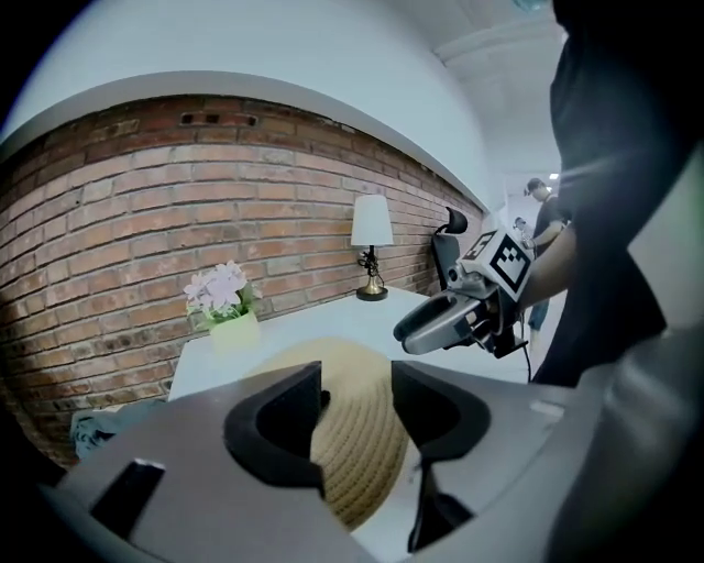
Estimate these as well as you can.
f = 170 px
i need the depth for the spot at pixel column 369, row 296
approximately 63.2 cm
Where along the depth axis is the spot at pixel column 276, row 330, counting from the camera?
approximately 43.5 cm
depth of the spot at pixel column 492, row 300
approximately 16.0 cm
Need to know if the spot at pixel column 257, row 198 is further from the camera than the spot at pixel column 403, row 133. Answer yes or no.
no
